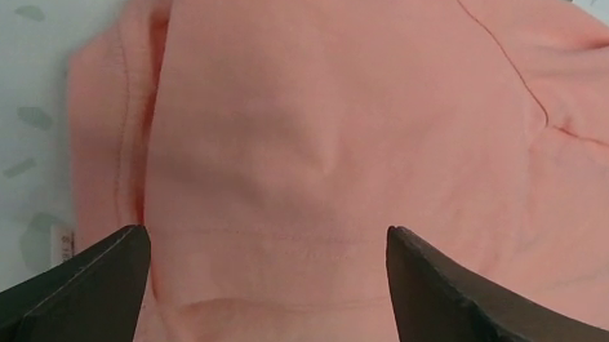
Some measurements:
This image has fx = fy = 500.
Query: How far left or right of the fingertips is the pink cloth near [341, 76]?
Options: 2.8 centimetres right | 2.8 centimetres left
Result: 2.8 centimetres right
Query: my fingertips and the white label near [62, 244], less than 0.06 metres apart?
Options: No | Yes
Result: No
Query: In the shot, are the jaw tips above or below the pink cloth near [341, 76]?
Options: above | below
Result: below
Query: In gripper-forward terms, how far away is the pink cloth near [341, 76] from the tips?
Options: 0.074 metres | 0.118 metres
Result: 0.074 metres
